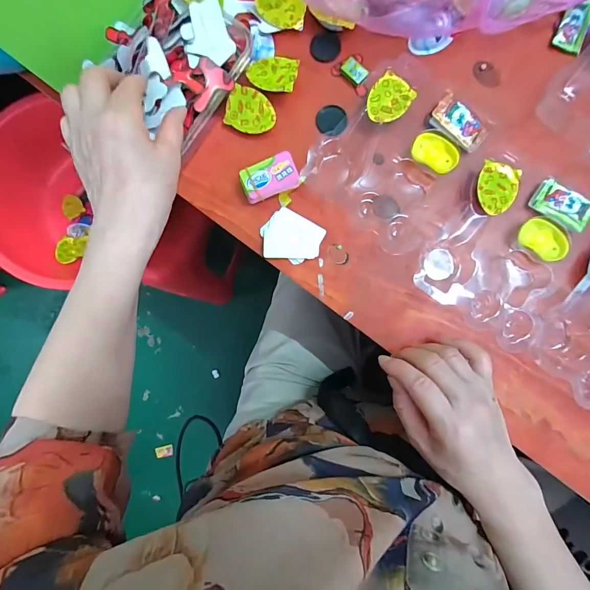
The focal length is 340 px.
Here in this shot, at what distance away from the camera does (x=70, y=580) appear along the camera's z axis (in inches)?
6.29

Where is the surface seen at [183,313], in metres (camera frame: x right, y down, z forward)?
(-0.347, 0.058, 1.064)

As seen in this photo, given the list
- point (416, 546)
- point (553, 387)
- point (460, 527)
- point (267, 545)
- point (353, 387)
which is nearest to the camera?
point (267, 545)

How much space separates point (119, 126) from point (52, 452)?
242mm

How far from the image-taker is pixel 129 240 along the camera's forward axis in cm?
26.2

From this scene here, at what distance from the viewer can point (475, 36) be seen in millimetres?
354

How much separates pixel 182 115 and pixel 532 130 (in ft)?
1.14

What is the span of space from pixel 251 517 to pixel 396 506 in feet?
0.34

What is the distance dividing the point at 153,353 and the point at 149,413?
0.604 ft

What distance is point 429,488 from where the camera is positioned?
28.2 cm

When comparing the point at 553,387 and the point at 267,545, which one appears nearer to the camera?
the point at 267,545

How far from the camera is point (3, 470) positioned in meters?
0.23

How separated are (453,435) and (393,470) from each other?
7.2 cm

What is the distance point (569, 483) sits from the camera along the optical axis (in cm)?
34.2

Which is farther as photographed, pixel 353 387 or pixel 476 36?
pixel 353 387

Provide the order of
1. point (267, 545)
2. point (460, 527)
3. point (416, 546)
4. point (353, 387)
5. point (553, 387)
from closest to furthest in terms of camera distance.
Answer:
1. point (267, 545)
2. point (416, 546)
3. point (460, 527)
4. point (553, 387)
5. point (353, 387)

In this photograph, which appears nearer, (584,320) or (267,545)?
(267,545)

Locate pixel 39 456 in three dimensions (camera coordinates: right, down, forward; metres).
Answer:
(-0.178, 0.113, 0.237)

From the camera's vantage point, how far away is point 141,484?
101.3 cm

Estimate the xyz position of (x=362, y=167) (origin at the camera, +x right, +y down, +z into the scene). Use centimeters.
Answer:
(7.0, -13.2, 35.4)

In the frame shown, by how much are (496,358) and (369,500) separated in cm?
19.7

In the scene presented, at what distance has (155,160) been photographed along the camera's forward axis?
266 millimetres

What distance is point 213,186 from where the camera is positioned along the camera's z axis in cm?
36.4
